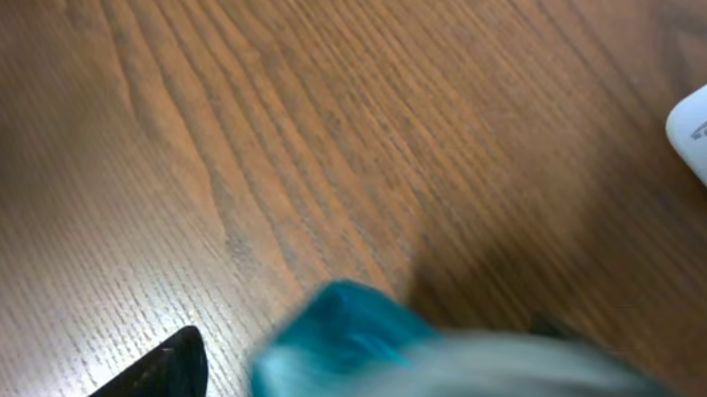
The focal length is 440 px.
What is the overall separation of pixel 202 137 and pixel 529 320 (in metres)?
0.177

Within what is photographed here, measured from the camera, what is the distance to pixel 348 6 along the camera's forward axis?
0.755 ft

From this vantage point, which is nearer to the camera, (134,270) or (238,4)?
(134,270)

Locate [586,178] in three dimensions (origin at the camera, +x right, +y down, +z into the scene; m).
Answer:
(0.111, -0.010, 0.205)

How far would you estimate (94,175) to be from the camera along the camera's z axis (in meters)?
0.213

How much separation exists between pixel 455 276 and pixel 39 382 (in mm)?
193

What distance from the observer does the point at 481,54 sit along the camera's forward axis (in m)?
0.222

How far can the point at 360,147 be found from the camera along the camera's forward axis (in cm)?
21.2

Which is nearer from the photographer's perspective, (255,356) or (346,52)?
(255,356)

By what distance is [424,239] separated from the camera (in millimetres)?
201

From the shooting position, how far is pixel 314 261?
0.201 m

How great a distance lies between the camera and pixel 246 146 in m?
0.214

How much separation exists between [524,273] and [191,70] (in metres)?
0.193

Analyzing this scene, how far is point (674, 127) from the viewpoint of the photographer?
0.649 feet

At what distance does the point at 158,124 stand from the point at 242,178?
0.053 m

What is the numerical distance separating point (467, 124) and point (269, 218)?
10.6 centimetres

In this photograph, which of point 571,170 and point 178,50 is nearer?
point 571,170

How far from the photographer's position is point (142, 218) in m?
0.208

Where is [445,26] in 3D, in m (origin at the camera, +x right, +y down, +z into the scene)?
(0.048, -0.090, 0.226)

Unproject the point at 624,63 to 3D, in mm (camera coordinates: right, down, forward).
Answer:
(138, -69, 218)

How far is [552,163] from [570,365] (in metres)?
0.149
